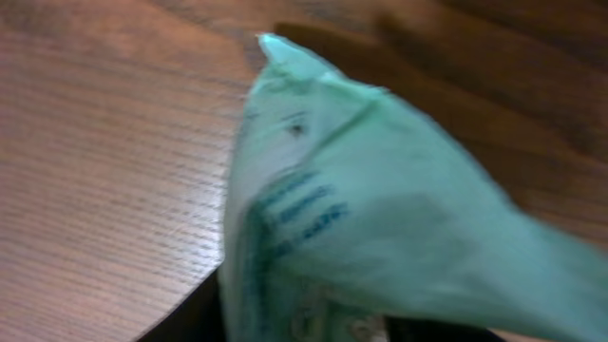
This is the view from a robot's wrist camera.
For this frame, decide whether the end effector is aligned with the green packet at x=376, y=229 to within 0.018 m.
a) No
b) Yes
a
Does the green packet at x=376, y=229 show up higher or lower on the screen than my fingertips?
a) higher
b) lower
a
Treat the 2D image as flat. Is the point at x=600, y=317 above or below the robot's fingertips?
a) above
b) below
b
